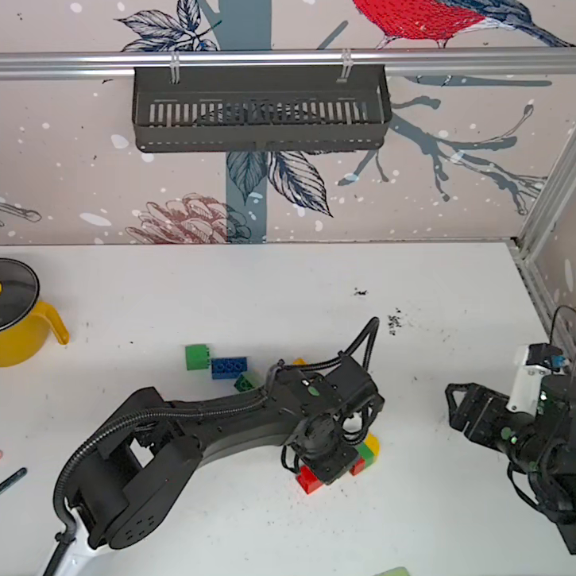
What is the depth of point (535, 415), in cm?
64.1
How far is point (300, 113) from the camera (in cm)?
107.3
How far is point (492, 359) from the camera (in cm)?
104.9
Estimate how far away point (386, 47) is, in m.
0.958
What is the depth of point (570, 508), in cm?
56.4
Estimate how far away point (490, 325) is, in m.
1.107
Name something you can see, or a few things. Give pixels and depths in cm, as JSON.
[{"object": "black hanging wire basket", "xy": [175, 108], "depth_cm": 95.5}]
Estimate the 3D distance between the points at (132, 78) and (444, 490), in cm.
81.0
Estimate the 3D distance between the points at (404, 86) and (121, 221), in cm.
61.4
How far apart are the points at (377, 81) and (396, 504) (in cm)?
67.5
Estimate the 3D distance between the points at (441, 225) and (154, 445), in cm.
90.6
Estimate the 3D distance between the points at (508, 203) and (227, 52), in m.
0.671
